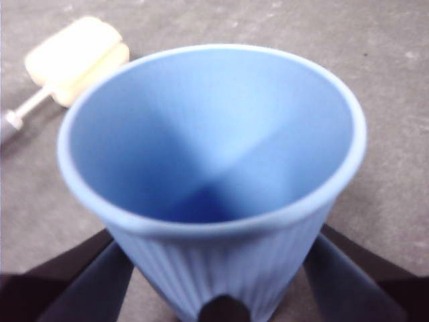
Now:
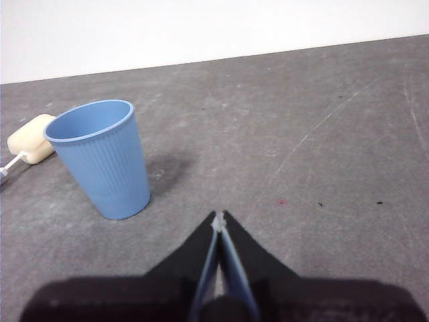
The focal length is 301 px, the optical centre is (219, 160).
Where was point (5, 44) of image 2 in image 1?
out of view
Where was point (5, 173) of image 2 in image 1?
[17, 123]
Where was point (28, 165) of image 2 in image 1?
[59, 107]
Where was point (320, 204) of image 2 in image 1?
out of view
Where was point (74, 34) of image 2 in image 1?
out of view
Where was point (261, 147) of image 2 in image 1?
out of view
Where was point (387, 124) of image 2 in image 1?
out of view
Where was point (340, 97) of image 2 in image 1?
out of view
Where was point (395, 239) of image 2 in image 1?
out of view
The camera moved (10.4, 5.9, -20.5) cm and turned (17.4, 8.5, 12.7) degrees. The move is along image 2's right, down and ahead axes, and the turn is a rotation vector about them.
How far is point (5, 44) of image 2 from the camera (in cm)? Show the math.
Match in image 1: out of view, so can't triangulate
Estimated depth ≈ 79.9 cm
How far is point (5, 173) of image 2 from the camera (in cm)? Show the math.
Match in image 1: (17, 123)
Lens distortion: small
Without the rotation = (17, 123) rotated by (-17.4, -8.5, -12.7) degrees = (-57, 275)
Disparity in y = 275 - 173 = 102 px
Pixels from centre = 275 - 160 = 115 px
Depth = (focal length * move down - pixels from centre * move ahead) / disparity = (301 * 5.9 - 115 * (-20.5)) / 102 = (1775.9 - (-2357.5)) / 102 = 4133.4 / 102 = 40.5 cm
